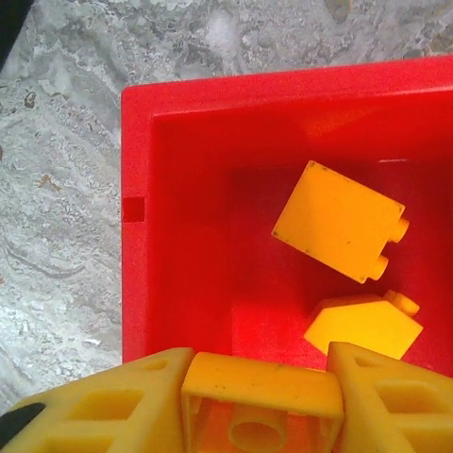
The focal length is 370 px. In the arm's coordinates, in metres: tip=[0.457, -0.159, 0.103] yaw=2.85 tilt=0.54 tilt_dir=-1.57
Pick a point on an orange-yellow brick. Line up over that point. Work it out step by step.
Orange-yellow brick: at (262, 411)
Going straight down, the gripper lands at: (257, 366)
Gap right in the image: about 0.004 m
Gap up in the image: about -0.004 m
Image right, in the arm's axes = (cos(yaw), sin(yaw)) = (cos(2.85), sin(2.85)) = (-0.958, 0.287)
Image up, in the arm's axes = (-sin(yaw), cos(yaw)) = (-0.287, -0.958)
Move = gap right * image right + gap up * image up = 0.004 * (-0.958, 0.287) + (-0.004) * (-0.287, -0.958) = (-0.003, 0.005) m
Target = tip + move = (0.457, -0.159) + (-0.003, 0.005) = (0.454, -0.154) m
Length of the move = sqrt((-0.003)^2 + 0.005^2) = 0.006 m
Lined up before the move (within 0.02 m)? 0.006 < 0.02, so yes
